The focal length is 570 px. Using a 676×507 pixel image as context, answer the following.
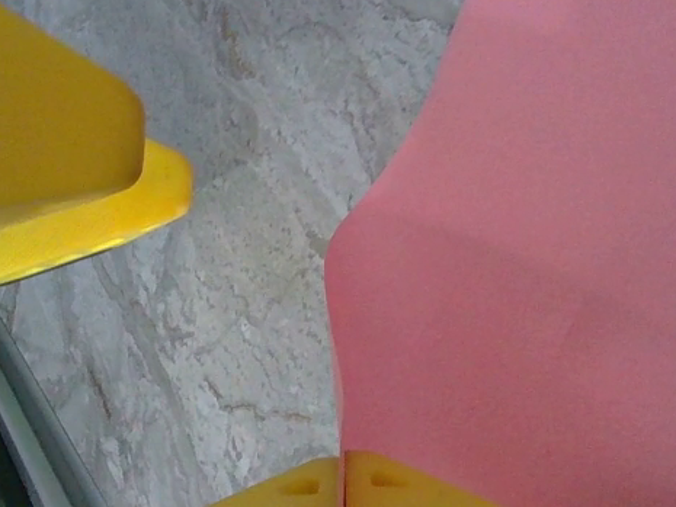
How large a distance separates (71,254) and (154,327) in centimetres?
6.2

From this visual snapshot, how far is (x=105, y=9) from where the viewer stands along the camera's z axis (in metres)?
0.258

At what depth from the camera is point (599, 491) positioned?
0.097 meters

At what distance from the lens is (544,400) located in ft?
0.345

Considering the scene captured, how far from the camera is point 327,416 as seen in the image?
0.143 meters

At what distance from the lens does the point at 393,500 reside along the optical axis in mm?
73

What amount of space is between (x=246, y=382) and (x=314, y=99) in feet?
0.274

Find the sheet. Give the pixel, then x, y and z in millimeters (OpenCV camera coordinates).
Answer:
(570, 253), at (43, 0, 106)

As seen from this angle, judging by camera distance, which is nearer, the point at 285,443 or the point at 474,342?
the point at 474,342

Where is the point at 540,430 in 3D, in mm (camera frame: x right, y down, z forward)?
(38, 33, 105)

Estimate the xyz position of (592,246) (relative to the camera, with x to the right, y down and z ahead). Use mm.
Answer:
(46, -1, 103)

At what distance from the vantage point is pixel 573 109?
10.9 centimetres

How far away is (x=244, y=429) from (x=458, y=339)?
0.076 metres

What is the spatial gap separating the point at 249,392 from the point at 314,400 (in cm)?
2.6

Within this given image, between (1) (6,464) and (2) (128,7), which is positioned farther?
(1) (6,464)

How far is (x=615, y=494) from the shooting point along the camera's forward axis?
0.312 feet

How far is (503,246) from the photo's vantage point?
0.377 feet

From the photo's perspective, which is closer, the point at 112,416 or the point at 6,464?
the point at 112,416
